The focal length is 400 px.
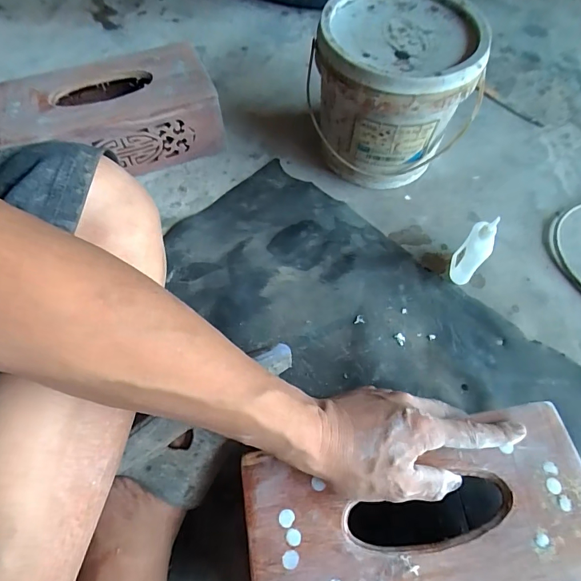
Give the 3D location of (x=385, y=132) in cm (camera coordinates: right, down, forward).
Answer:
(11.2, -18.5, 46.7)

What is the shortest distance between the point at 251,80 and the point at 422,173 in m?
0.328

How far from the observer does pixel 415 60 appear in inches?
17.23

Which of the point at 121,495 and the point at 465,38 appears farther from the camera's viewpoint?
the point at 465,38

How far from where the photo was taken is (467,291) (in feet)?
1.610

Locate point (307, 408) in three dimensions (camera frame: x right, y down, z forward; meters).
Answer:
(0.011, 0.080, 0.274)

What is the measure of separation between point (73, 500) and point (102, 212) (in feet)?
0.625

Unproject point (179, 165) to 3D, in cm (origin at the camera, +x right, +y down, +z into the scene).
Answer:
(-15.8, -17.7, 57.3)

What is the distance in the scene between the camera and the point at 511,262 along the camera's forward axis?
50.4cm

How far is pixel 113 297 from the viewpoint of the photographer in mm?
197

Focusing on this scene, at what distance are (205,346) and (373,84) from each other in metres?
0.334

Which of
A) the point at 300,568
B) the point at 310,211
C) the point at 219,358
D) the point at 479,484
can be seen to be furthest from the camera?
the point at 310,211

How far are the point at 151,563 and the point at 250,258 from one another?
31.3 centimetres

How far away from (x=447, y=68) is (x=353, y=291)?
25.6 centimetres

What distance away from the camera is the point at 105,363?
19.7 cm

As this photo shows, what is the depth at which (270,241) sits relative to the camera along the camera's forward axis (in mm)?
513

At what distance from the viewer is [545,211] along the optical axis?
21.58 inches

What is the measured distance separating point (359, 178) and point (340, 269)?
0.466 feet

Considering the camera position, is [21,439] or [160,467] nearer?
[21,439]

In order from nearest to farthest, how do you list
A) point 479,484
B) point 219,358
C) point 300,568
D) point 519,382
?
1. point 219,358
2. point 300,568
3. point 479,484
4. point 519,382

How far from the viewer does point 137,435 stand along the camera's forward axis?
1.043 ft

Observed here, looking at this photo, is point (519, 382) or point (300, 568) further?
point (519, 382)

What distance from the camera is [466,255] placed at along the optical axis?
462 millimetres
